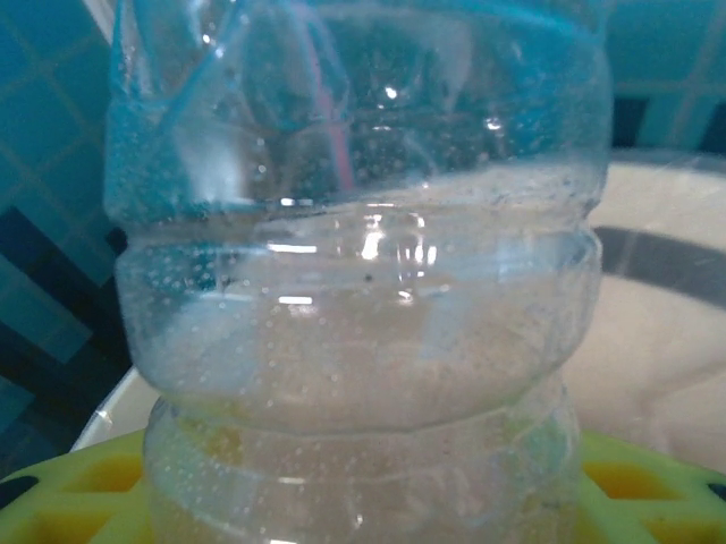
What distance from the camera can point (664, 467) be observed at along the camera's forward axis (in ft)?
0.215

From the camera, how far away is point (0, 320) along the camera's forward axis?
214mm

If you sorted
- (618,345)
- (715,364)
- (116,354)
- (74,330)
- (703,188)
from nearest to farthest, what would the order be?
1. (703,188)
2. (715,364)
3. (618,345)
4. (74,330)
5. (116,354)

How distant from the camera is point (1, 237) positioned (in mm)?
206

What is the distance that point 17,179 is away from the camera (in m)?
0.206

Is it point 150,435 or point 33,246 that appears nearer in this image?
point 150,435

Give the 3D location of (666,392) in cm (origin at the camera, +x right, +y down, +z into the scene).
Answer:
(13.0, 5.2, 18.8)

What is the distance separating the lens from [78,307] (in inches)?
9.73

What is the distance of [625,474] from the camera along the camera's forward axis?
6.9 cm

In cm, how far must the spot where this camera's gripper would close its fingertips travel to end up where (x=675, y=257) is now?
13.7

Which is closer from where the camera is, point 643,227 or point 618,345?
point 643,227

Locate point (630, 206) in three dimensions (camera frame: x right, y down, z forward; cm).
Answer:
(9.6, -2.3, 15.7)

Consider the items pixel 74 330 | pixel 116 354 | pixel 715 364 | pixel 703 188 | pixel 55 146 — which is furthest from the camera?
pixel 116 354

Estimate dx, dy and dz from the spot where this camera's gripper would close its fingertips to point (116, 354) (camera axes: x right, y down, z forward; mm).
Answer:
(-157, 18, 184)

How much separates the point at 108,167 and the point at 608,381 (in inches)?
10.98

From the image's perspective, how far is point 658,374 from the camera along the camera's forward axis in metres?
0.187

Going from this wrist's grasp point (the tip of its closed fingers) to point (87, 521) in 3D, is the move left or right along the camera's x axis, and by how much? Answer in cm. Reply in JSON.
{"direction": "left", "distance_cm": 3.7}

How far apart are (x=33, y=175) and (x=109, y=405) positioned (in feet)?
0.488

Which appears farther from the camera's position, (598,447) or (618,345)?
(618,345)

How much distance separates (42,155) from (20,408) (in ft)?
0.437

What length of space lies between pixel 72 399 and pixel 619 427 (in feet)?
0.975

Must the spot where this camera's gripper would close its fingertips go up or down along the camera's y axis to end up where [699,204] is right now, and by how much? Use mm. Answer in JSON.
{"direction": "up", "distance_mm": 56}

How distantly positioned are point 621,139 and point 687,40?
0.147 ft

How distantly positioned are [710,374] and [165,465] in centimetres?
19.9

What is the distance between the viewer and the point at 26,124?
0.670 feet

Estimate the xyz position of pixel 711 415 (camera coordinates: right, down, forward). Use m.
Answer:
(0.141, 0.058, 0.176)

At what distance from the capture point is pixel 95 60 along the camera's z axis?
22.4cm
